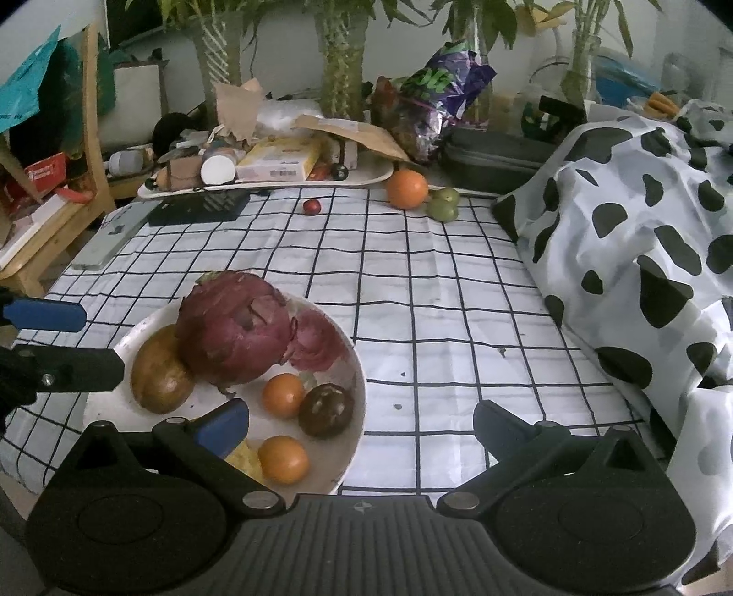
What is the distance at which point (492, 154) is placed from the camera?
1.264ft

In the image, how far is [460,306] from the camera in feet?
0.97

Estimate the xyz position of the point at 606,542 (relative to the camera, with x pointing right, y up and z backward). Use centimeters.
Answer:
(4.0, -3.6, -3.6)

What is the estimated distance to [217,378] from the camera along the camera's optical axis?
198 millimetres

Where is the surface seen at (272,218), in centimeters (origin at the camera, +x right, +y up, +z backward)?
(-11.0, 12.5, -40.2)

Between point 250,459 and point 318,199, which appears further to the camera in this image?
point 318,199

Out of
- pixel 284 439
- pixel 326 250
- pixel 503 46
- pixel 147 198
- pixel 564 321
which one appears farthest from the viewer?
pixel 503 46

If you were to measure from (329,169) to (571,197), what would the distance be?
0.35m

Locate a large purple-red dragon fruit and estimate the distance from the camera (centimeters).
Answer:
(234, 330), 18.9 centimeters

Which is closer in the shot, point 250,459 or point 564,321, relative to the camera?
point 250,459

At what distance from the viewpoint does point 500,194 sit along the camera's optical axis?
1.373 ft

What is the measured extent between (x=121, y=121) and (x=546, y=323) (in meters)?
1.15

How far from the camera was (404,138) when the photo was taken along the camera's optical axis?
46.3 centimetres

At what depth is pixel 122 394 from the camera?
0.690 feet

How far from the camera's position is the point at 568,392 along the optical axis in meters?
0.23

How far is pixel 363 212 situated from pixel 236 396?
0.28m

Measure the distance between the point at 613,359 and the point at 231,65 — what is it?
71.8 cm

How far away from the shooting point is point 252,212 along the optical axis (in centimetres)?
41.9
